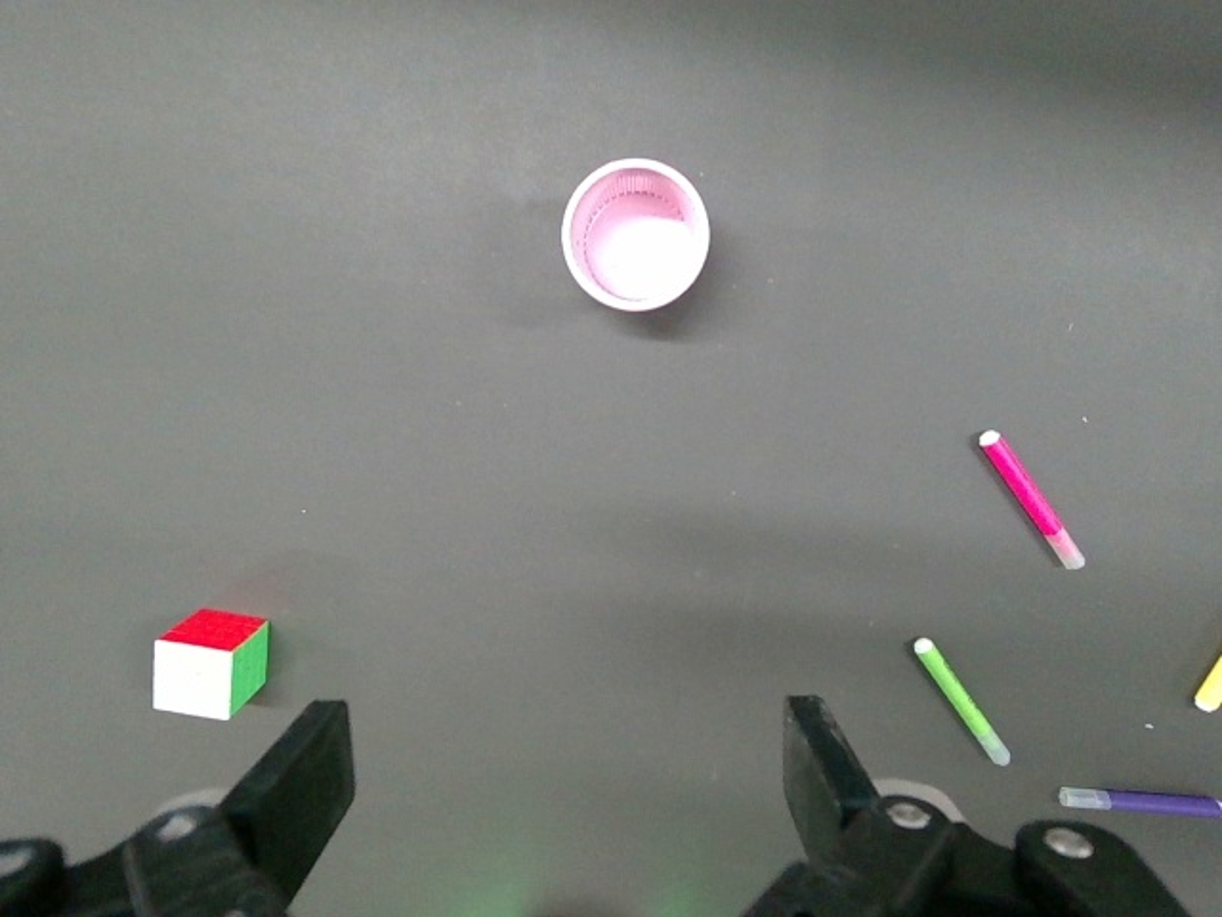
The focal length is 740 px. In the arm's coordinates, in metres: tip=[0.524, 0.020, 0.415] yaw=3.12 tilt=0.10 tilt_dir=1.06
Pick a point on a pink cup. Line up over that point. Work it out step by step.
Pink cup: pixel (634, 230)
Going straight down, the gripper lands at: (629, 451)
Gap right in the picture ≈ 0.006 m
Gap up in the picture ≈ 0.164 m
Picture right, in the arm's axes = (cos(yaw), sin(yaw)) = (cos(3.12), sin(3.12)) = (-1.000, 0.022)
Picture up, in the arm's axes = (-sin(yaw), cos(yaw)) = (-0.022, -1.000)
Move = gap right * picture right + gap up * picture up = 0.006 * (-1.000, 0.022) + 0.164 * (-0.022, -1.000) = (-0.010, -0.164) m
New position = tip + move = (0.524, 0.020) + (-0.010, -0.164) = (0.514, -0.144) m
Length of the move = sqrt((-0.010)^2 + (-0.164)^2) = 0.164 m
Lined up before the move (within 0.02 m)? 0.164 >= 0.02, so no
